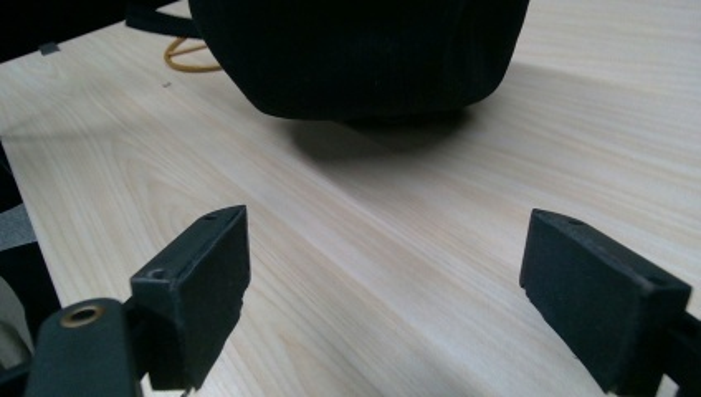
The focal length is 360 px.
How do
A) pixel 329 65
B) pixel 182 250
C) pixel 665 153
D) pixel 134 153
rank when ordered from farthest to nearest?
pixel 134 153, pixel 665 153, pixel 329 65, pixel 182 250

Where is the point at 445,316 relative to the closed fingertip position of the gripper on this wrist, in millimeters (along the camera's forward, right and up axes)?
(30, 29, -41)

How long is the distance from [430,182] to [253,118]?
0.502ft

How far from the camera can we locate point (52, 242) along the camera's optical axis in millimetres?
214

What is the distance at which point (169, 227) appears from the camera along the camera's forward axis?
0.676 feet

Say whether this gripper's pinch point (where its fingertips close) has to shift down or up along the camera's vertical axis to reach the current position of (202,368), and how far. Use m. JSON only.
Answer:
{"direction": "down", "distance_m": 0.025}

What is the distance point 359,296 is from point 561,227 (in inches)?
3.61

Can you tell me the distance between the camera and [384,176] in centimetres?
20.7

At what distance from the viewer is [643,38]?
26.5 cm

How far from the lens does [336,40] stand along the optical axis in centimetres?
15.4

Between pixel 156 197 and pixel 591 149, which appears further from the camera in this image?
pixel 156 197

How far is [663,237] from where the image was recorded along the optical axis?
0.495 feet

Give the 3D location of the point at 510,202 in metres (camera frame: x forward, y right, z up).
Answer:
(0.178, 0.079, -0.002)

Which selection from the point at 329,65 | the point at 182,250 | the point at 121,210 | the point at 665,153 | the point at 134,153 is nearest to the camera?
the point at 182,250

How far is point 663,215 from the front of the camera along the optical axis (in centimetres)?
15.8

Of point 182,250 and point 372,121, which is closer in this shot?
point 182,250

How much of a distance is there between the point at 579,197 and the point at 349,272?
117 millimetres

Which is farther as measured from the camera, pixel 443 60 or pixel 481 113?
pixel 481 113

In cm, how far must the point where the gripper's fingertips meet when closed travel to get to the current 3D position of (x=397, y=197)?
8.3

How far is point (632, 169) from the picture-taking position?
0.180 metres

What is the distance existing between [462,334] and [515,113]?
0.153m

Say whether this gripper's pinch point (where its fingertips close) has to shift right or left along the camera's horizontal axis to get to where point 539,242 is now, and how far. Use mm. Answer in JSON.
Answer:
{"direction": "right", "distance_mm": 39}

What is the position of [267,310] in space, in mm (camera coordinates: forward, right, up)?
(158, -36, -49)

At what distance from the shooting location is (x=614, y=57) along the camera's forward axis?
0.255 metres

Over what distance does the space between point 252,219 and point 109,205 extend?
4.11 inches

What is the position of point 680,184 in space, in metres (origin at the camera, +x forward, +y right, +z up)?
(0.169, 0.156, 0.007)

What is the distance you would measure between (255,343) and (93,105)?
327 millimetres
